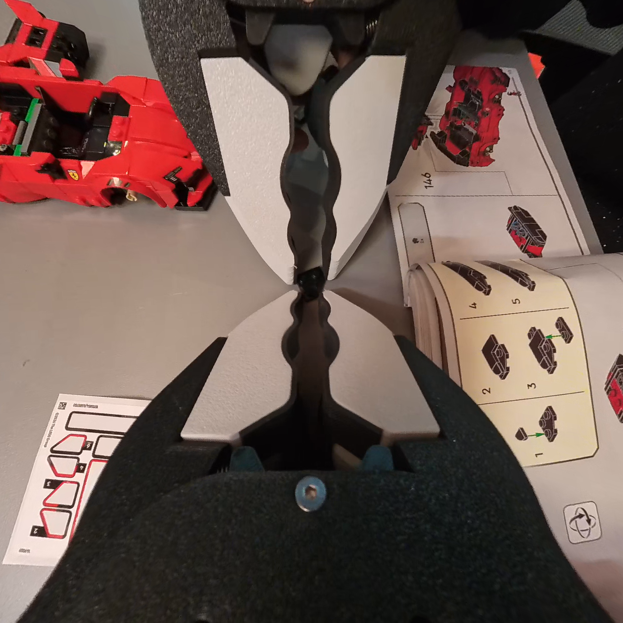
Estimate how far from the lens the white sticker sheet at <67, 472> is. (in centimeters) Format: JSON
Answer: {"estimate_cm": 11.6}
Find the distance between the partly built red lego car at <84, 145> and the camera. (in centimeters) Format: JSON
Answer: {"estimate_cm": 13.6}
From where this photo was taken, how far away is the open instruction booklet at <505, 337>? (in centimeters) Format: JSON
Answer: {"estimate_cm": 12.1}
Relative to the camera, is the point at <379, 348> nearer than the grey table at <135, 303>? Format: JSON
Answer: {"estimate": true}
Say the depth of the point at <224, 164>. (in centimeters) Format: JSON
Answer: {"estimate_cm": 9.8}
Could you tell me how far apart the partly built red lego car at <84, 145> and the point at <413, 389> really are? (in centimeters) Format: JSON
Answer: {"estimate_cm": 19.3}
